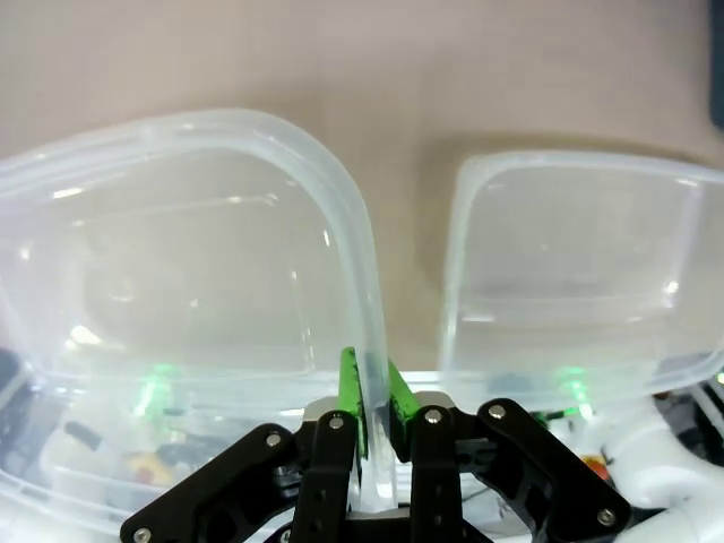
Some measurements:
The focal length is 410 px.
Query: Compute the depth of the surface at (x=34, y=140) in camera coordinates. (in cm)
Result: Roughly 30 centimeters.
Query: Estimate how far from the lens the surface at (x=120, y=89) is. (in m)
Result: Roughly 0.29 meters.
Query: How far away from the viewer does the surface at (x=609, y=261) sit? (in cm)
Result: Roughly 36 centimeters.
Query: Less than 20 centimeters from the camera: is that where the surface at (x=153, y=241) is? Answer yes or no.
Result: No.
